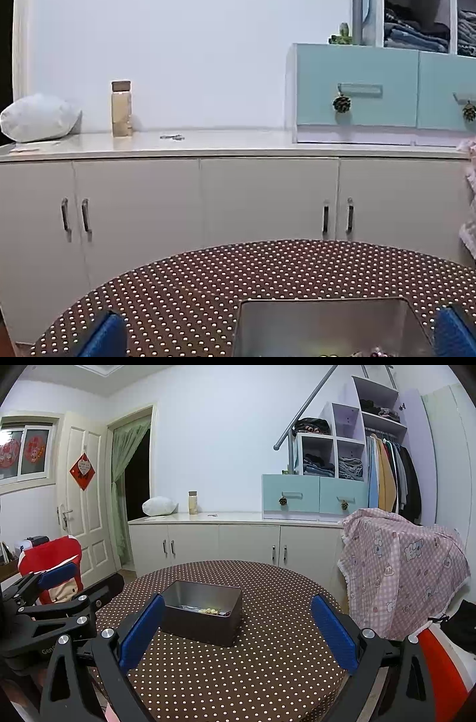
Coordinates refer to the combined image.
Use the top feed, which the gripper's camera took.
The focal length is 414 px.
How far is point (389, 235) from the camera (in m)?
1.16
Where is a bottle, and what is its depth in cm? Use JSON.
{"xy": [122, 110], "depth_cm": 135.1}
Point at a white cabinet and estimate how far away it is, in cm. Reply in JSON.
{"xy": [212, 200], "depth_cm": 110.5}
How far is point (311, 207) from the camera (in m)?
1.13
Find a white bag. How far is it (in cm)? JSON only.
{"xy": [39, 118], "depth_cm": 125.7}
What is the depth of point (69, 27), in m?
1.37
